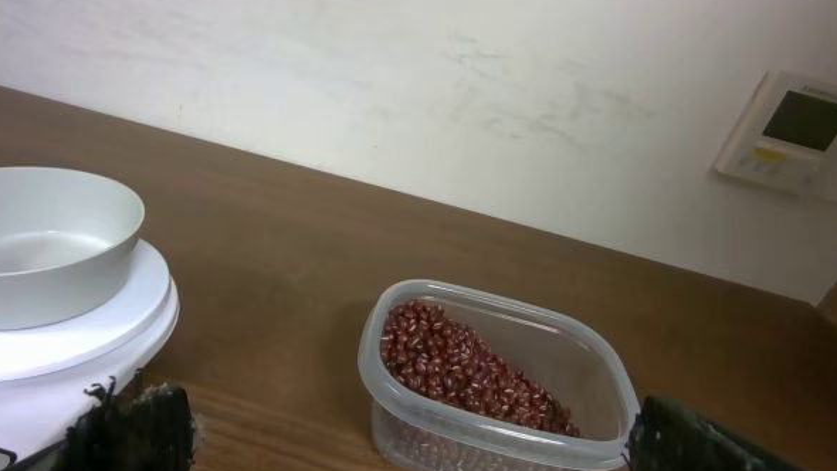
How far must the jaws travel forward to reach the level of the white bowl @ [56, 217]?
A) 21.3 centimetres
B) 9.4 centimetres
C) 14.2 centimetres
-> A
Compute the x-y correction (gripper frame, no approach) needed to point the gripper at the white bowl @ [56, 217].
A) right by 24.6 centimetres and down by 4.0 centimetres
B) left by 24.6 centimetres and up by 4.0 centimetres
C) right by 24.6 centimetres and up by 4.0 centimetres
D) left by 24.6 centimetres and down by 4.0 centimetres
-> D
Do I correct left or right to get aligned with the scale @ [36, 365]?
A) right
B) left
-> B
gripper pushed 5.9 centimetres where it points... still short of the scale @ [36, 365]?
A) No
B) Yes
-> B
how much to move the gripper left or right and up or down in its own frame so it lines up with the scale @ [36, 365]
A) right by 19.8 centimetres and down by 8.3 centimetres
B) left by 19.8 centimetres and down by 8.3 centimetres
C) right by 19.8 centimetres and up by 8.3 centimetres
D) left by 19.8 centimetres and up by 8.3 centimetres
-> B
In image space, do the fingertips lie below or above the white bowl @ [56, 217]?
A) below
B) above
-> A
